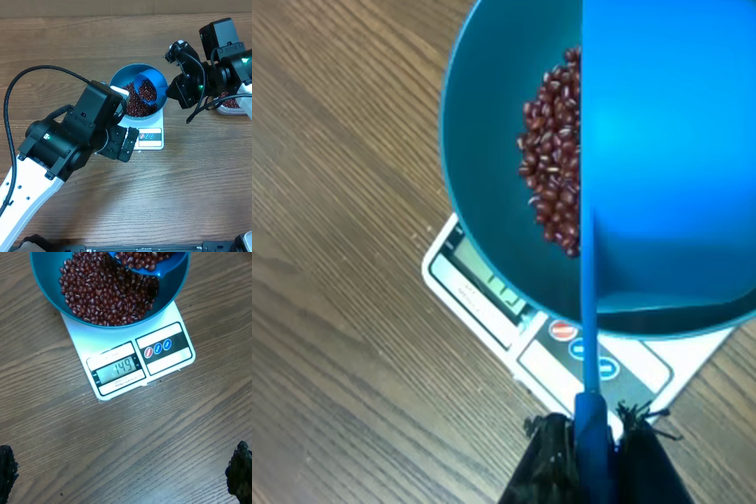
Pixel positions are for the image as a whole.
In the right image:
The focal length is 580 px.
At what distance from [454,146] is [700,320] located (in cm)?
11.9

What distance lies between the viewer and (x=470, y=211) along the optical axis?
0.234m

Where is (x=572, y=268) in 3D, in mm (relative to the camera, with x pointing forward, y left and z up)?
(253, -31, -7)

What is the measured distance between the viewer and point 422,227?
0.359 meters

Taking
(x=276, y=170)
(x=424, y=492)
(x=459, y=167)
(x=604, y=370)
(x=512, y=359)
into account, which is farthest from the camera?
(x=276, y=170)

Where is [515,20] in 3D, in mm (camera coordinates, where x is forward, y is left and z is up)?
(246, -5, 99)

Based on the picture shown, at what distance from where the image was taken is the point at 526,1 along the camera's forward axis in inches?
9.54

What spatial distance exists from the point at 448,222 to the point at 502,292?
0.165ft

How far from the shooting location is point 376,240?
37.3cm

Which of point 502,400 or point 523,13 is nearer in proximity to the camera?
point 523,13

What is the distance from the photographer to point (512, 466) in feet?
1.064

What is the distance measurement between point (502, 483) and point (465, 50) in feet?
0.753

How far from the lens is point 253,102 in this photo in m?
0.424

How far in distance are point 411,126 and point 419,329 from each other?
124mm

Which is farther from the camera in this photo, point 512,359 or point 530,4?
point 512,359

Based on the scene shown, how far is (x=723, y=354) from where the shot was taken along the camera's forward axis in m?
0.277

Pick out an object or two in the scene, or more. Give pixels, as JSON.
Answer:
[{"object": "small blue scoop", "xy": [689, 149]}]

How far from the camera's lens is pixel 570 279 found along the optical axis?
0.243 metres
